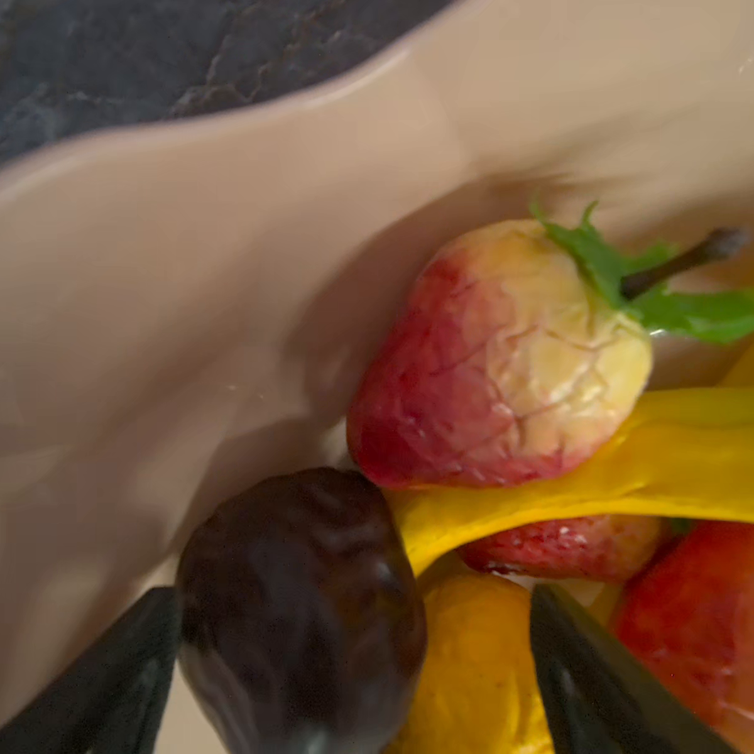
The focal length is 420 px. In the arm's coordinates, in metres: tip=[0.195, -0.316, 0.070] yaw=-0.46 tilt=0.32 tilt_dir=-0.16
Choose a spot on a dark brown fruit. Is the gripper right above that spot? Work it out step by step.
Dark brown fruit: at (303, 606)
Spot straight below the gripper: (341, 611)
Error right in the picture ≈ -0.009 m
Error up in the picture ≈ 0.010 m
Picture right, in the arm's axes = (cos(yaw), sin(yaw)) = (cos(-0.46), sin(-0.46)) = (0.896, -0.444)
Picture up, in the arm's axes = (-sin(yaw), cos(yaw)) = (0.444, 0.896)
Move = error right × picture right + error up × picture up = -0.009 × (0.896, -0.444) + 0.010 × (0.444, 0.896) = (-0.004, 0.013) m
New position = tip + move = (0.195, -0.316) + (-0.004, 0.013) = (0.191, -0.303) m
Distance to move = √((-0.004)² + 0.013²) = 0.014 m
Lined up (within 0.02 m)? 0.014 < 0.02, so yes
